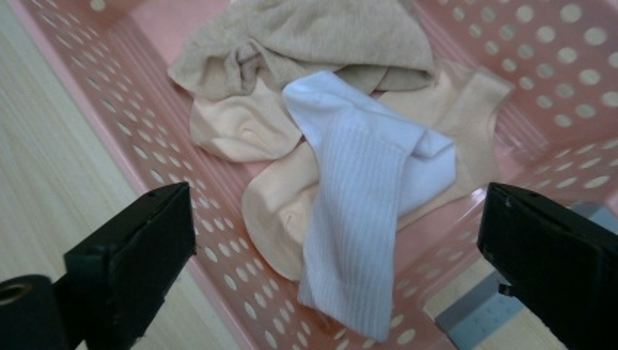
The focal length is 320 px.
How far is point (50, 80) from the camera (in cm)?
23.6
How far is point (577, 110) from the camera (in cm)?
17.1
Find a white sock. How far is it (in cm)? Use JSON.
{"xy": [372, 146], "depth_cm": 17.7}
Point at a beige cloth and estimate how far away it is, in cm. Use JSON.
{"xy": [359, 38], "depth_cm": 19.2}
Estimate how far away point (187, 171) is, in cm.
18.7
